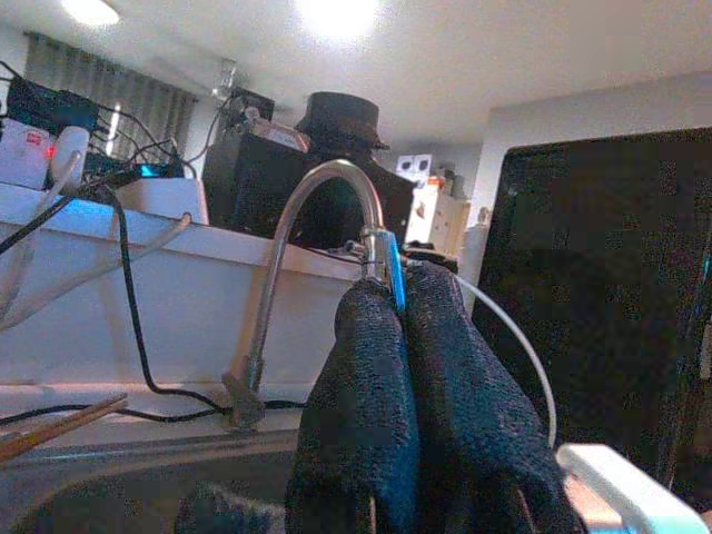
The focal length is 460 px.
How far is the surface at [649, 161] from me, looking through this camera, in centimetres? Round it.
Close to 51 cm.

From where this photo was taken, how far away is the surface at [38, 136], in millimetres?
It's 447 mm away.

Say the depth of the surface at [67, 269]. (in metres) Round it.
Somewhere near 0.44 m.

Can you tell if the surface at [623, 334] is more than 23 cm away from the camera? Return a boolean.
true

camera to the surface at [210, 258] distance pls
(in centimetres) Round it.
Depth: 52 cm.

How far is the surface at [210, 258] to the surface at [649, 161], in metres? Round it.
I'd say 0.51 m.

